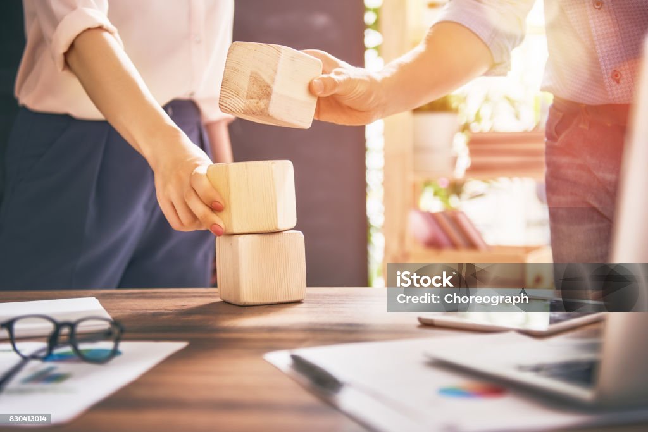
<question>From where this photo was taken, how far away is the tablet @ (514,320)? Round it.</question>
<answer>About 98 centimetres.</answer>
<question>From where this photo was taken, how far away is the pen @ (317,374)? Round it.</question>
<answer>About 82 centimetres.</answer>
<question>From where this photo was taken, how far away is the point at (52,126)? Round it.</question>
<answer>About 144 centimetres.</answer>
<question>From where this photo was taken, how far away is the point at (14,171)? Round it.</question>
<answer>About 146 centimetres.</answer>
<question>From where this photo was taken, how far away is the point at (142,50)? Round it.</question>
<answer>About 144 centimetres.</answer>
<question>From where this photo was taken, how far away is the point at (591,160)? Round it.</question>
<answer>About 129 centimetres.</answer>
